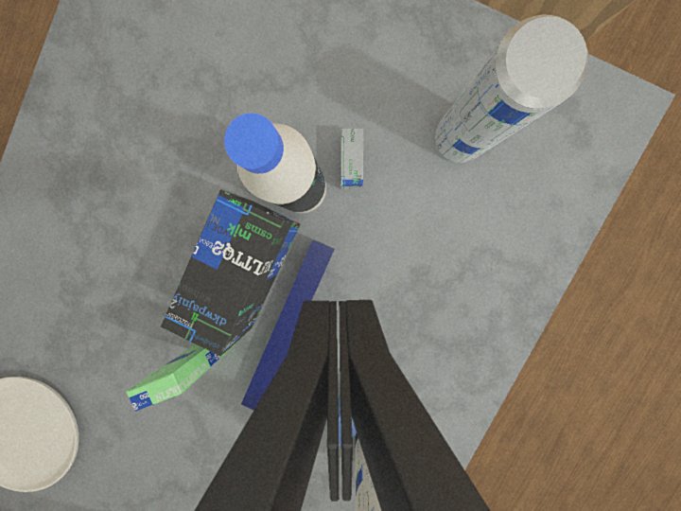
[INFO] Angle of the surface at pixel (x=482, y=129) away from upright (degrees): 0
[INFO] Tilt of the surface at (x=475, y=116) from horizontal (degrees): 90
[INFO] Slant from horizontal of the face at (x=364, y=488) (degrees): 90
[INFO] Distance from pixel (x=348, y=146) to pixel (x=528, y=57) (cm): 15.0
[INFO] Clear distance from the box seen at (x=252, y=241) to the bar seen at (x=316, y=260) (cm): 2.2
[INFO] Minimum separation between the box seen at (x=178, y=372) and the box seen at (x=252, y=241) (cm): 1.1
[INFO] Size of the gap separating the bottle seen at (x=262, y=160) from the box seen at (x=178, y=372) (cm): 14.9
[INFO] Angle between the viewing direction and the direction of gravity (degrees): 5
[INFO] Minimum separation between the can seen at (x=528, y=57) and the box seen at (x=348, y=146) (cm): 7.4
